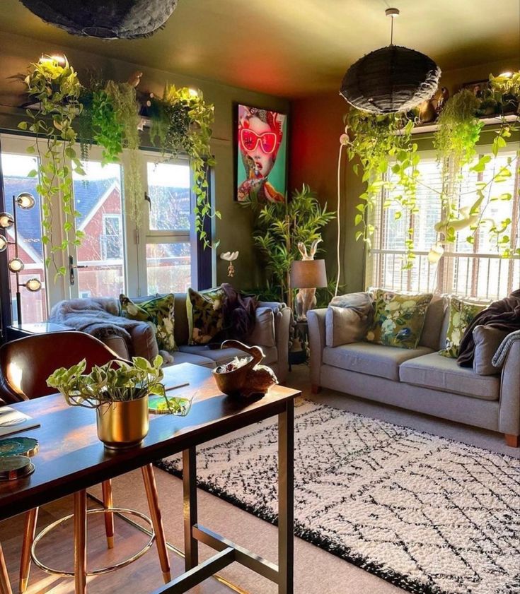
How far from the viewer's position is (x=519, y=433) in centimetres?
336

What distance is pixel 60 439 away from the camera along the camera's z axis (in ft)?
4.65

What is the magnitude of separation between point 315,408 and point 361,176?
232cm

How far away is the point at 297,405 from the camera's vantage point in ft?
13.6

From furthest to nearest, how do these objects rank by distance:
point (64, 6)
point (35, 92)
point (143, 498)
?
point (35, 92) → point (143, 498) → point (64, 6)

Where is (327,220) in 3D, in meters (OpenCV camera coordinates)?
(0.66, -0.75, 5.26)

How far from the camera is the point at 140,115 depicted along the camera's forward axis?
416 cm

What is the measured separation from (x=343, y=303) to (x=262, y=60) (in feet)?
6.76

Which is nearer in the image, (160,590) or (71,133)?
(160,590)

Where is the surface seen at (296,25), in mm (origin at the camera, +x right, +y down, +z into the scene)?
(238, -1764, 3490)

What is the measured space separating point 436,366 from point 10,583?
2.81 m

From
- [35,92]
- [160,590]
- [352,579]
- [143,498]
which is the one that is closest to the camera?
[160,590]

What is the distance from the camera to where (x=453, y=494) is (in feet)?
9.11

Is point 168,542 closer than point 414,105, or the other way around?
point 168,542

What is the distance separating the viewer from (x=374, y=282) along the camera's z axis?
5.23 meters

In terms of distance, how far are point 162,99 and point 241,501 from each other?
3072 millimetres

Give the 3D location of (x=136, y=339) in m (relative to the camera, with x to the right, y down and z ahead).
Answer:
(-0.80, 0.27, 3.49)

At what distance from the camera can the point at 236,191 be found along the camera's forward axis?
5.20 metres

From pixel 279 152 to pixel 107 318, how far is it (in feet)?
9.10

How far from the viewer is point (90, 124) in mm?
3797

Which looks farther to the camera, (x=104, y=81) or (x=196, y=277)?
(x=196, y=277)

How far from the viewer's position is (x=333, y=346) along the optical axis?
4348mm

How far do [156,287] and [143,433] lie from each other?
137 inches
